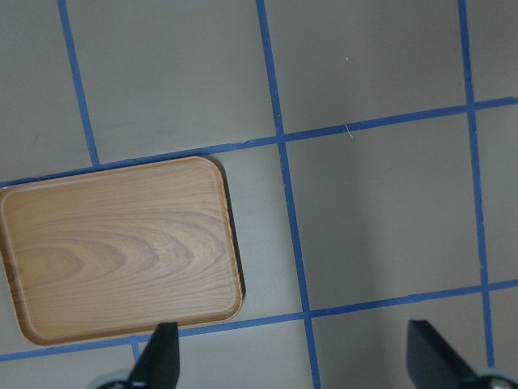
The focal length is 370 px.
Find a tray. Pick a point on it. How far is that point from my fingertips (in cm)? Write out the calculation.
Where the fingertips would meet: pixel (290, 330), depth ≈ 16.0 cm
Tray: pixel (121, 251), depth ≈ 49.8 cm
Ahead = object depth - fingertip depth = 49.8 - 16.0 = 33.8 cm
Right of the fingertips ≈ -19.9 cm
Down from the fingertips ≈ 1.8 cm
Distance = √(ahead² + right² + down²) = √(33.8² + (-19.9)² + 1.8²) = 39.3 cm
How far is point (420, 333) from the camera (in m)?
0.136
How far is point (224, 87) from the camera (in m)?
0.470
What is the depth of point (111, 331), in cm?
51.4
